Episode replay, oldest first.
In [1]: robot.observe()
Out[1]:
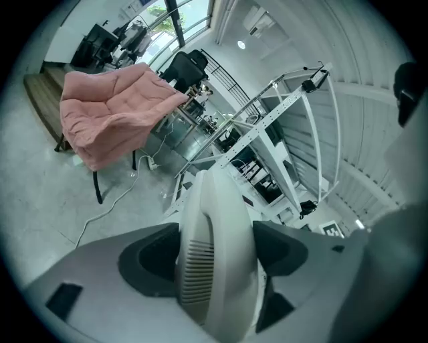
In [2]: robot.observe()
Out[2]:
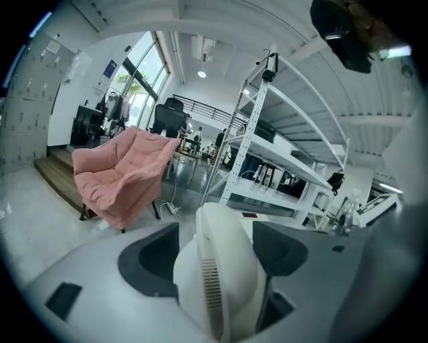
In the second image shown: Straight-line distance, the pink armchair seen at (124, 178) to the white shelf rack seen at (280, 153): 98 cm.
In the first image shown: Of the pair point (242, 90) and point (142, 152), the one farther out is point (242, 90).
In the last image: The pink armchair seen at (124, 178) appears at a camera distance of 39 cm.
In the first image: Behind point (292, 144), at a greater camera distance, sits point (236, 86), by 399 cm.
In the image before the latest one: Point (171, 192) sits 108 cm from the camera.
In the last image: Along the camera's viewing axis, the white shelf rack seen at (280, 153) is 67 cm out.
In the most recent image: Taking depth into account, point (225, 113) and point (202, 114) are 160 cm apart.
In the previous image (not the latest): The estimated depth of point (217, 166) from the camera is 63 cm.
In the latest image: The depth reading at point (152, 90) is 377 cm.
